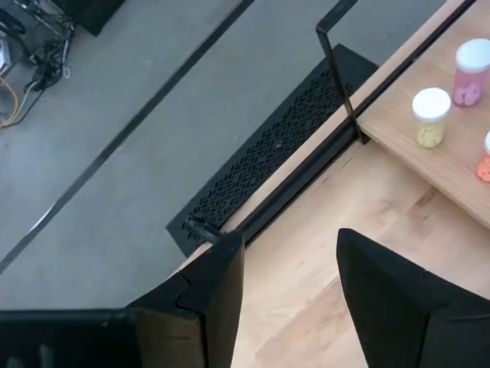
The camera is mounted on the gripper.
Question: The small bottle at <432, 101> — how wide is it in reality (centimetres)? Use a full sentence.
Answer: A gripper closing on the small bottle at <432, 101> needs an opening of about 2.4 cm.

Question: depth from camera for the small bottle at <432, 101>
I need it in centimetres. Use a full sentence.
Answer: The distance from the camera to the small bottle at <432, 101> is 24.8 cm.

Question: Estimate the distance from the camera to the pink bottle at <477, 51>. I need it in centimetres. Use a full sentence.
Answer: From where the picture was taken, the pink bottle at <477, 51> is about 24.6 cm away.

